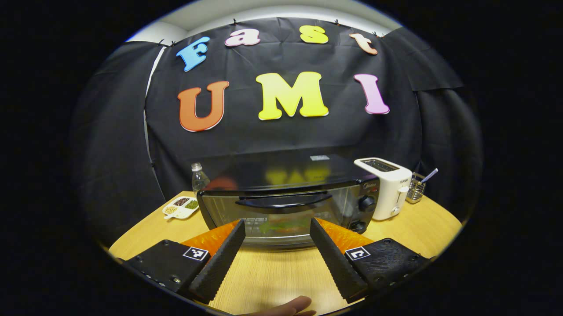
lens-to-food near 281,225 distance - 230 millimeters
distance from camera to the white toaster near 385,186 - 255 millimeters
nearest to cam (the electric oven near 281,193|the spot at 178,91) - The electric oven near 281,193
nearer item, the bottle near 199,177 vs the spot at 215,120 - The bottle near 199,177
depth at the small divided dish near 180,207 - 402 millimeters
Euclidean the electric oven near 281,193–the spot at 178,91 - 828 millimeters
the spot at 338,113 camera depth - 578 millimeters
